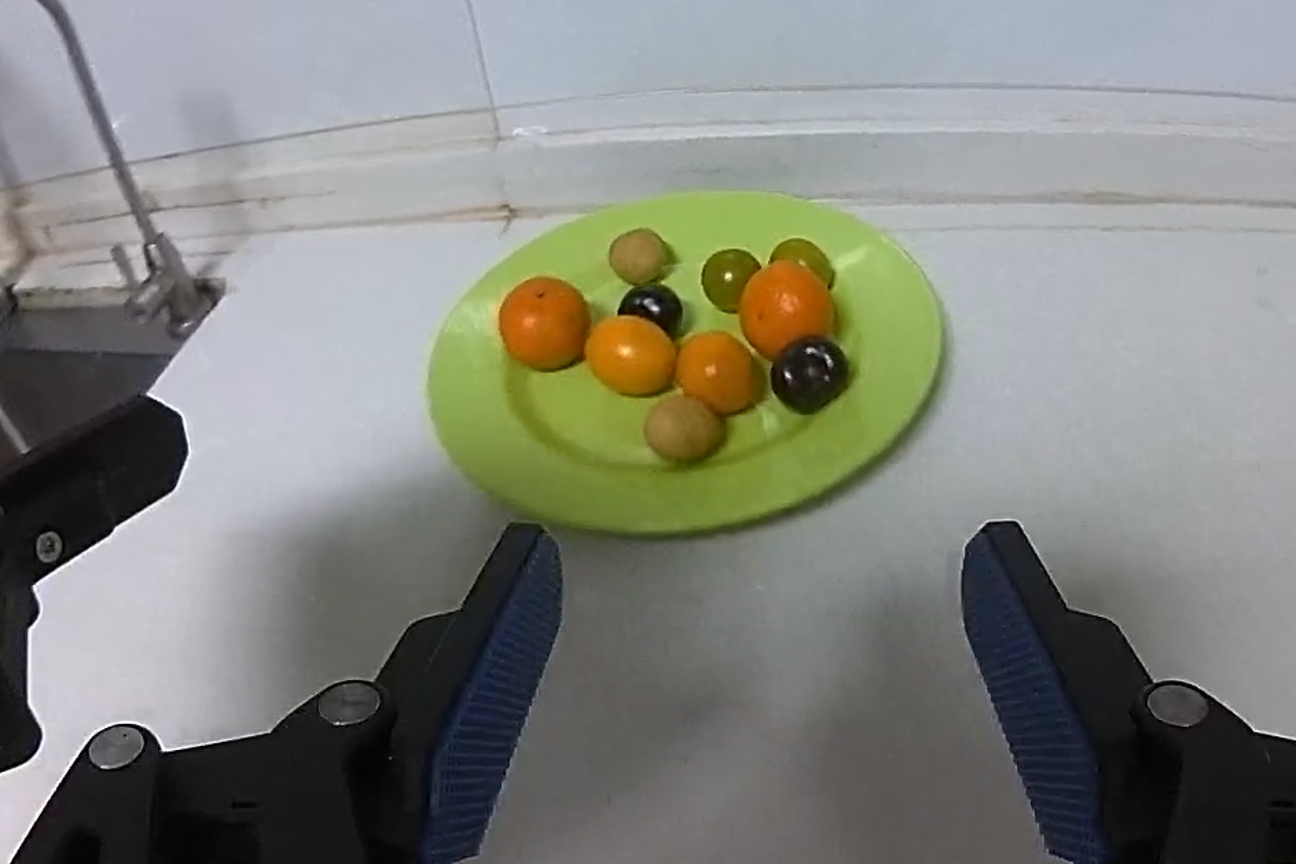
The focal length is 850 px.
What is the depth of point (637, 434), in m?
0.33
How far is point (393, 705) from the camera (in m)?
0.07
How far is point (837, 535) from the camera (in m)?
0.28
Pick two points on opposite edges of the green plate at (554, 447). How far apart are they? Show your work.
Actual size ≈ 21.3 cm
Edge pixels: (432, 414), (939, 312)
Apparent size = √((939 − 432)² + (414 − 312)²) = 517 px
